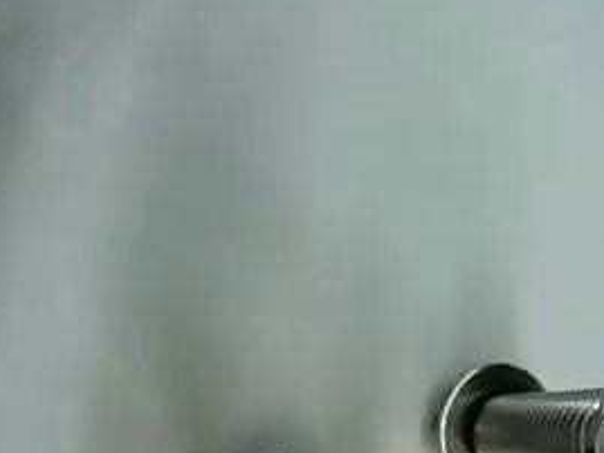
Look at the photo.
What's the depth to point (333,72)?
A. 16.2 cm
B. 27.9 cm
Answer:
A.
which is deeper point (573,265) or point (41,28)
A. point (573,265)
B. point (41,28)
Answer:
B.
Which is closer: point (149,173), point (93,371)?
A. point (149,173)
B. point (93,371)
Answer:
B.
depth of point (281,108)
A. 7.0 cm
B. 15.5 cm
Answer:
B.
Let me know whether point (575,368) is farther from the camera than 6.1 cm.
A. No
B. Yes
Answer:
B.
